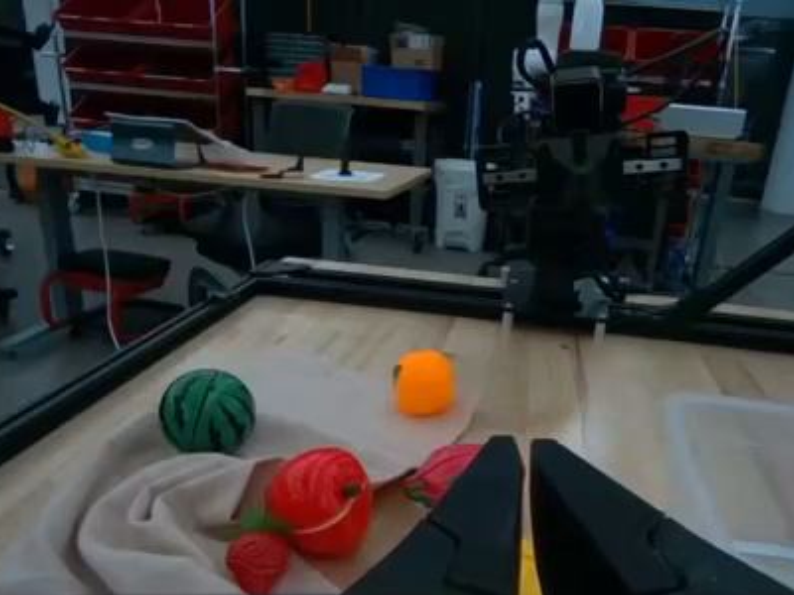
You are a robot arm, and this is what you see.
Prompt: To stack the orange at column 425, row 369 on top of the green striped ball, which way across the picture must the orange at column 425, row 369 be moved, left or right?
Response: Left

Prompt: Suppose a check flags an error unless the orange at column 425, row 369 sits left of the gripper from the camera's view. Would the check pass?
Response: Yes

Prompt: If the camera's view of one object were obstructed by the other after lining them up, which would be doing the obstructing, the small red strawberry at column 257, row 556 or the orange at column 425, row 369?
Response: The small red strawberry

